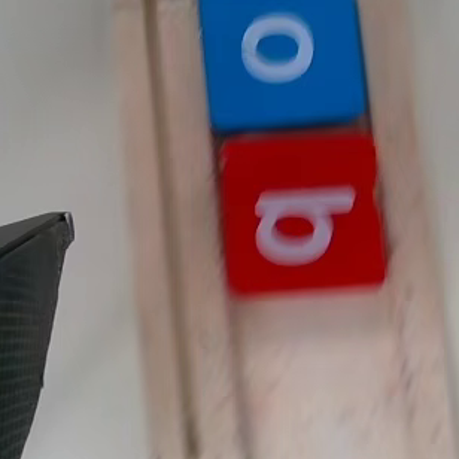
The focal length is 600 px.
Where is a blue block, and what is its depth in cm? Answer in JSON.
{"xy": [277, 26], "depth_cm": 12.3}
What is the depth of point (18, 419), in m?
0.077
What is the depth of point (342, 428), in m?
0.126
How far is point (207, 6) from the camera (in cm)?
12.4
